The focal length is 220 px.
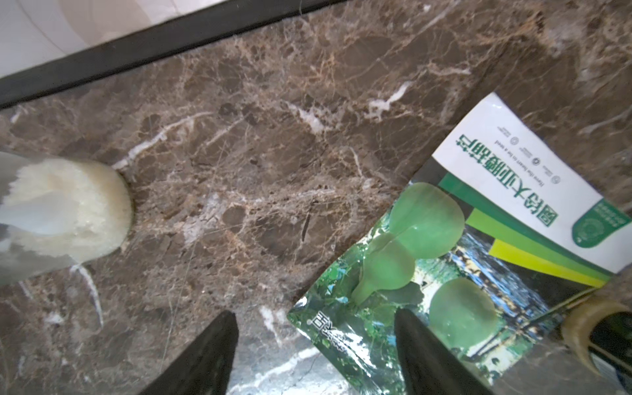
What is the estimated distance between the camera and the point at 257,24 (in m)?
0.146

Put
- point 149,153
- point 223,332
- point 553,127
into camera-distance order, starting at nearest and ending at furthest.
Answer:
point 223,332 < point 553,127 < point 149,153

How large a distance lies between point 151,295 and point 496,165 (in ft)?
0.778

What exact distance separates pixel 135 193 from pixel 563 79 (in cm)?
27.7

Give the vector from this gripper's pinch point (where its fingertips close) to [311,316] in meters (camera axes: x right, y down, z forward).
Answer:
(-0.003, 0.022, 0.048)

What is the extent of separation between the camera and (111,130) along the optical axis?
0.509 ft

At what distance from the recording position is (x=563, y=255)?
4.94 inches

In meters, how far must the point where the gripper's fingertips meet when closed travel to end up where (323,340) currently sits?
0.060

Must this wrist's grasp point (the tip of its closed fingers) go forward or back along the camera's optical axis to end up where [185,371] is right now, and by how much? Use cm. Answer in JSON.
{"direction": "back", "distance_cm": 3.2}

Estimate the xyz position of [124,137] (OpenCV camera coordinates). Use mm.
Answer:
(-134, -38, 155)

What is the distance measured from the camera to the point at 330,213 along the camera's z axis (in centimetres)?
14.2

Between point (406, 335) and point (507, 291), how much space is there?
9.1 cm

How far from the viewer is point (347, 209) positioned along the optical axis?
0.463ft

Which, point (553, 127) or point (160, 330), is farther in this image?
point (160, 330)

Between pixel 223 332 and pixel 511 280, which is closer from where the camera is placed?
pixel 223 332

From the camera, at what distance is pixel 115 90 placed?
0.506ft

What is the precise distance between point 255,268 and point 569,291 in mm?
187

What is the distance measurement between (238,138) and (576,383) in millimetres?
250

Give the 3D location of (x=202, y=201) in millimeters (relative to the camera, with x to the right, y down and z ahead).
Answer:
(-76, 4, 151)

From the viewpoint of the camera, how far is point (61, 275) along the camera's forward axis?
6.41 inches

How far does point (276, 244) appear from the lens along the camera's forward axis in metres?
0.146

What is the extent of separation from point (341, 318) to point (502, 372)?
0.099 metres

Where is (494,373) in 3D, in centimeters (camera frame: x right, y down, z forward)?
(10.8, 9.9, 13.2)

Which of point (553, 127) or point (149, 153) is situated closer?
point (553, 127)

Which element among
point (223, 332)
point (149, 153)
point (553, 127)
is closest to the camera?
point (223, 332)

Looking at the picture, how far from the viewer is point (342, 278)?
0.139 meters

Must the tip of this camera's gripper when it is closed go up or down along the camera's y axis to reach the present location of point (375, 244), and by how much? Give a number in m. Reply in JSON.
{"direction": "up", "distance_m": 0.023}
